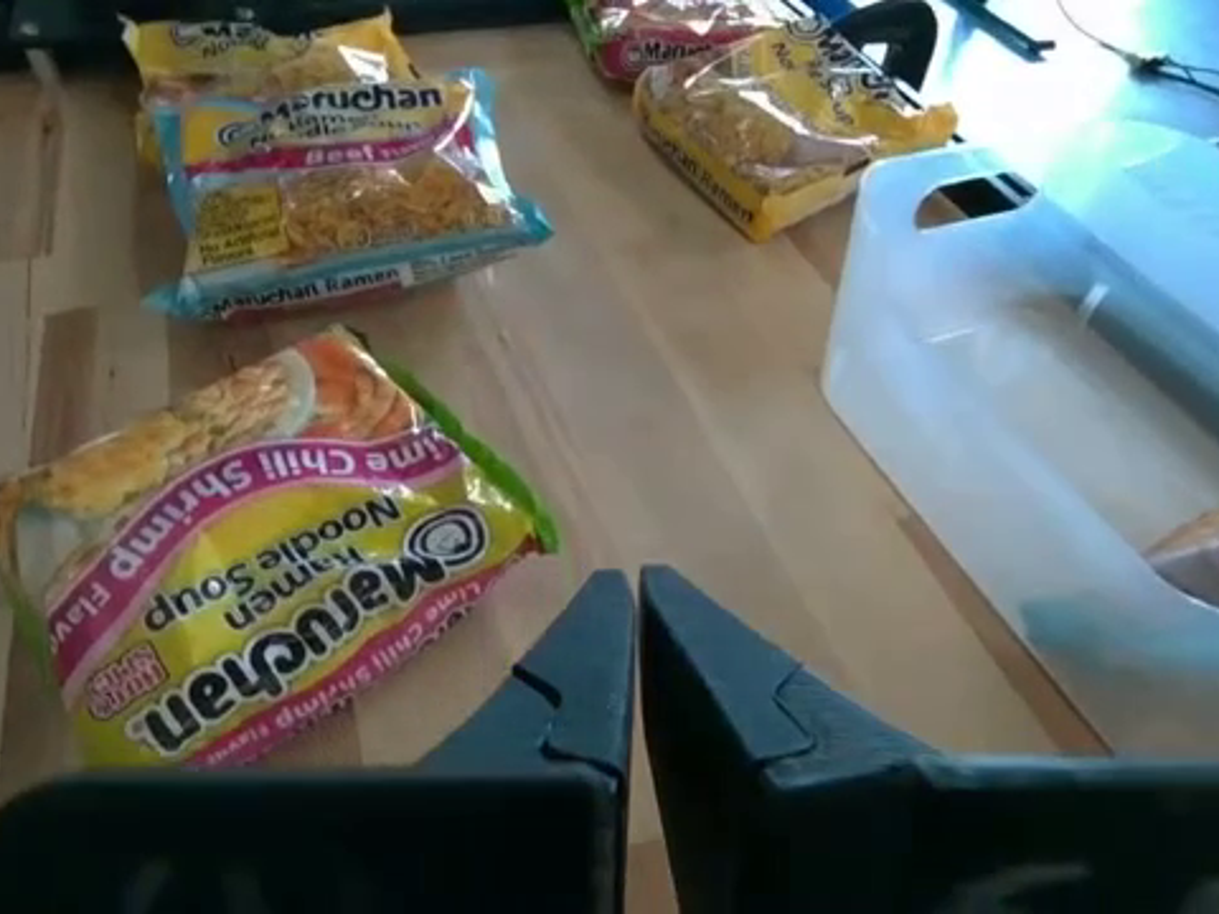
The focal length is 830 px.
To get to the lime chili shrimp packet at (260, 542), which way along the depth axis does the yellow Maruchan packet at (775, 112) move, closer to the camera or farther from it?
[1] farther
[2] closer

2

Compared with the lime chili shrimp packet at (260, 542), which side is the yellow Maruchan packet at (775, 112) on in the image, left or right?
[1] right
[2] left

1

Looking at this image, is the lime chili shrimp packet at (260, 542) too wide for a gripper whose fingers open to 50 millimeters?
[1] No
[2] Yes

2

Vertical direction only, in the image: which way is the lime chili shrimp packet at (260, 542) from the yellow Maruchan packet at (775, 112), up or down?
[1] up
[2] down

2

